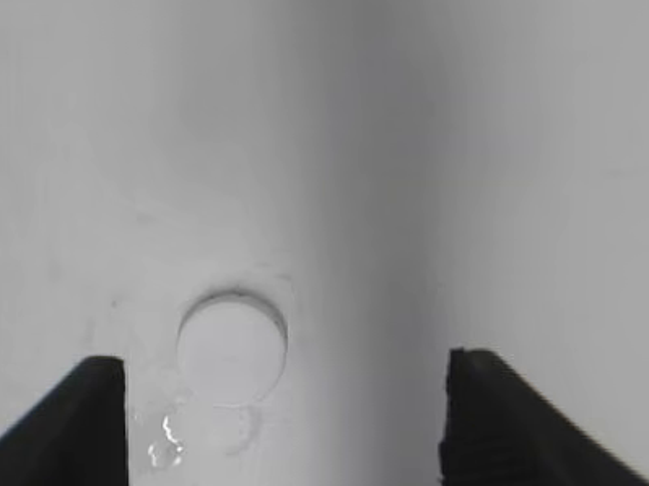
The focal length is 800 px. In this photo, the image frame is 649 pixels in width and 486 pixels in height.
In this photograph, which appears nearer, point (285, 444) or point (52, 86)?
point (52, 86)

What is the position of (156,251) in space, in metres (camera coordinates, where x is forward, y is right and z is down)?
(0.279, -0.059, 0.003)

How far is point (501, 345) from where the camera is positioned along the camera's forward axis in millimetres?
290

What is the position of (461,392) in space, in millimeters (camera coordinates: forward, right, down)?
(111, 19, 21)

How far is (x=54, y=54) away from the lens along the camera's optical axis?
26.8cm

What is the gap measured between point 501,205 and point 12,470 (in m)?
0.22

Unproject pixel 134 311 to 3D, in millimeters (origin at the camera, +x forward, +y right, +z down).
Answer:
(282, -68, 24)

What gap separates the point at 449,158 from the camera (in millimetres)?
279

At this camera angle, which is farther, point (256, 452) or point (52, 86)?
point (256, 452)

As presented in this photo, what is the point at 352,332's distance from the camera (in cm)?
28.7

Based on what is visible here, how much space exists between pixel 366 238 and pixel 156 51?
0.10m

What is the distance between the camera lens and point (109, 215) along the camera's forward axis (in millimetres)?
277

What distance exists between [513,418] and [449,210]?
0.622 feet

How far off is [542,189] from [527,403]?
193 mm

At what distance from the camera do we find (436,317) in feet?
0.94

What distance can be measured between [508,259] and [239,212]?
0.10 m

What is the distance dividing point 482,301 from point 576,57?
90mm

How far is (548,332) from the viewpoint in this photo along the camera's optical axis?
11.41 inches

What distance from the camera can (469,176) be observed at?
0.28m

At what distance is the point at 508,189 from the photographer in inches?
11.10
